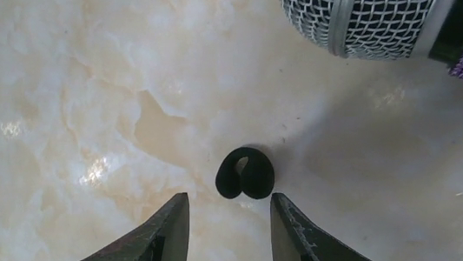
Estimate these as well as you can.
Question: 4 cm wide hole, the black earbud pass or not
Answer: Yep.

